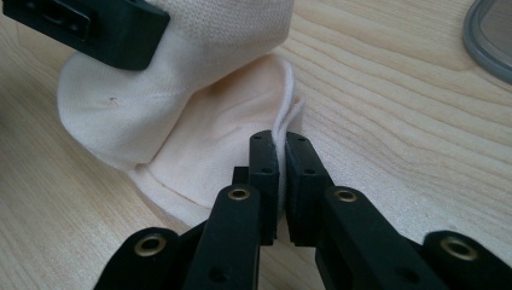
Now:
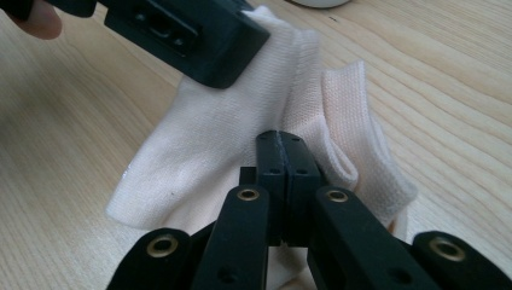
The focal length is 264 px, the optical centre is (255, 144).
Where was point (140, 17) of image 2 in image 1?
moved
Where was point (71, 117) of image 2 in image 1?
[19, 105]
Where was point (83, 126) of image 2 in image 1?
[30, 111]
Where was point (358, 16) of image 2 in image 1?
out of view
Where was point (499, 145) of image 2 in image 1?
[389, 86]
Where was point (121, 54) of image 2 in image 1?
[67, 50]
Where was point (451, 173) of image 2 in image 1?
[347, 112]
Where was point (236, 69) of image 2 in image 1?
moved
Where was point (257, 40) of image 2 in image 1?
moved
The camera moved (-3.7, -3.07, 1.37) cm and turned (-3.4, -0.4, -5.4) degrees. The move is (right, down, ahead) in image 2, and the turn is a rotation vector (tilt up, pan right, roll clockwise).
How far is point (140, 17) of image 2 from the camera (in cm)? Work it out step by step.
In image 1: it moved, so can't triangulate
Depth: about 6.6 cm
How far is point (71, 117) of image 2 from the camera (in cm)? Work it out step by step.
In image 1: (19, 105)
Lens distortion: small
With the camera's turn undone = (19, 105) rotated by (3.4, 0.4, 5.4) degrees = (25, 67)
Disparity in y = 67 - 117 = -50 px
Pixels from centre = 67 - 144 = -77 px
Depth = (focal length * move down - pixels from centre * move ahead) / disparity = (264 * (-3.07) - (-77) * 1.37) / (-50) = (-810.48 - (-105.49)) / (-50) = -704.99 / (-50) = 14.1 cm
